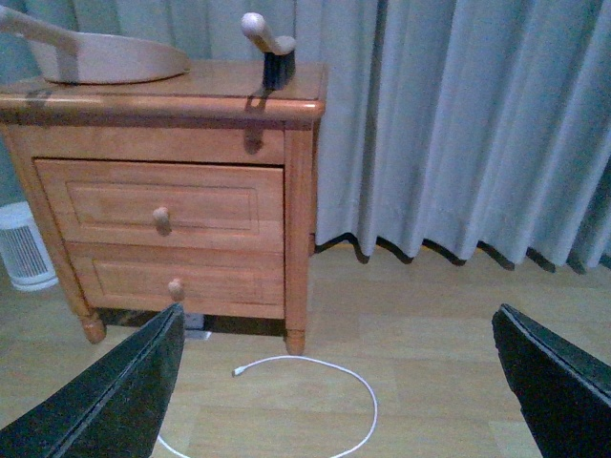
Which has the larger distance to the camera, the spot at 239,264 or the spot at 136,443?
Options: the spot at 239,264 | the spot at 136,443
the spot at 239,264
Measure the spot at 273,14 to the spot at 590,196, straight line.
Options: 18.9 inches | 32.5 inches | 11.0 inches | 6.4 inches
32.5 inches
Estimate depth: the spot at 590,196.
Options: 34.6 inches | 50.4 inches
34.6 inches
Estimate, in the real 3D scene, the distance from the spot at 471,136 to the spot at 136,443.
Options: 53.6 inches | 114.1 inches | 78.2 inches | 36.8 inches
36.8 inches
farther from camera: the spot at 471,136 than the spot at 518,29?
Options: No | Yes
Yes
